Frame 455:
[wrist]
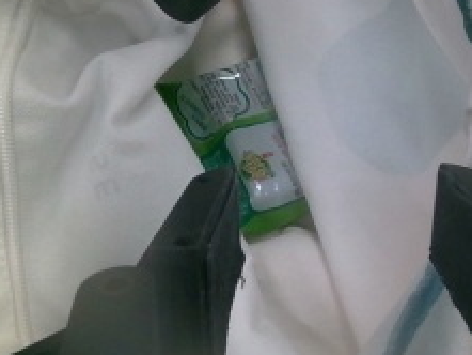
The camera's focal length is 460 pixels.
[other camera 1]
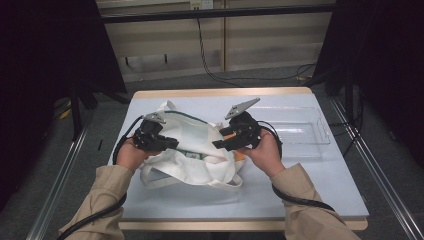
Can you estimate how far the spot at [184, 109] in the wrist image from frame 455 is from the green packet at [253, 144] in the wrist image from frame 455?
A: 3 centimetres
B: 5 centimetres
B: 5 centimetres
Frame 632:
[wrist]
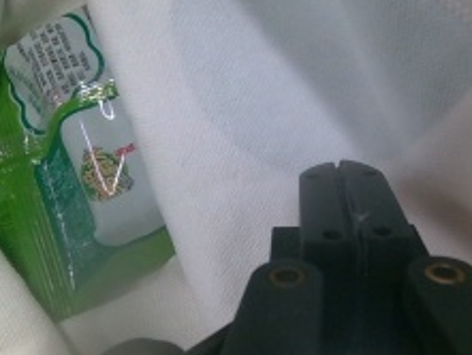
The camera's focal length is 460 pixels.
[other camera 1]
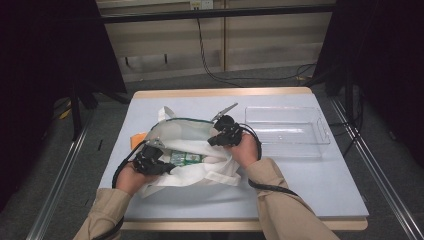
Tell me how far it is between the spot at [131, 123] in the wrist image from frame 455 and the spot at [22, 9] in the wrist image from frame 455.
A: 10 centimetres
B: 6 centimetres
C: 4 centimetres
B: 6 centimetres
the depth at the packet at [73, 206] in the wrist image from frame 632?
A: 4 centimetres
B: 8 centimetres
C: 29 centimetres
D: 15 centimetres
D: 15 centimetres
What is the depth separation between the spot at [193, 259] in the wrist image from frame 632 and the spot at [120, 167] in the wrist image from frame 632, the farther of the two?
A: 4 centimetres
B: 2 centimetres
A: 4 centimetres
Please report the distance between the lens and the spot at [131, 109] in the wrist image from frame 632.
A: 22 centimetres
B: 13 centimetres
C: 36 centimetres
B: 13 centimetres
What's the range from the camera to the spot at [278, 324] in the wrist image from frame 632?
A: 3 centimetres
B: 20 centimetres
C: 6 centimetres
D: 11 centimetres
C: 6 centimetres
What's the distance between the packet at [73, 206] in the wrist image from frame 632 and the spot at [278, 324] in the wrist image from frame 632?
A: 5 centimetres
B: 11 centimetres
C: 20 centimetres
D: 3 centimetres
B: 11 centimetres
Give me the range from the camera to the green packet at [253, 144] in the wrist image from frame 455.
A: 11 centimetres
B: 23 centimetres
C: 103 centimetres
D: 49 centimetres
B: 23 centimetres
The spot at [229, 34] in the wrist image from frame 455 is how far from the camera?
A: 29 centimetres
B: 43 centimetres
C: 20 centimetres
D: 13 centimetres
A: 29 centimetres
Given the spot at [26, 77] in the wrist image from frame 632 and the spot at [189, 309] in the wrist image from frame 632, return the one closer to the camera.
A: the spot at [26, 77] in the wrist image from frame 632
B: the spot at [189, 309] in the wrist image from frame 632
B: the spot at [189, 309] in the wrist image from frame 632
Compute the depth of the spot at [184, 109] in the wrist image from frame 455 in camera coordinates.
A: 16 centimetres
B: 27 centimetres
B: 27 centimetres
